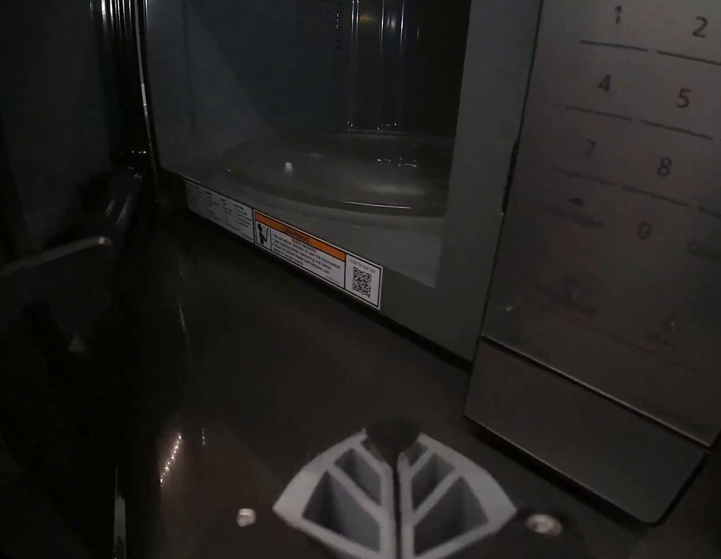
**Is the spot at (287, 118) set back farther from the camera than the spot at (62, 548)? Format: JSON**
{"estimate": true}

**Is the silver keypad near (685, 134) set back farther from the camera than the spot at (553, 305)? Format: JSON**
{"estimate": false}

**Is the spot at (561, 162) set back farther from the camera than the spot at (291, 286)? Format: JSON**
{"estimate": false}

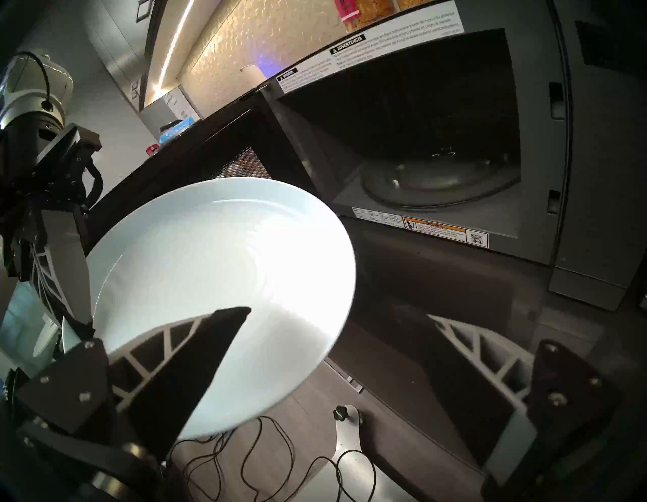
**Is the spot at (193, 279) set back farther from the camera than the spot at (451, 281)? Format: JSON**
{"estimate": false}

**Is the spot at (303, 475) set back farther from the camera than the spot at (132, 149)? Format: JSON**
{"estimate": false}

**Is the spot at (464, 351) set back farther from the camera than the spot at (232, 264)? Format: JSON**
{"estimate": false}

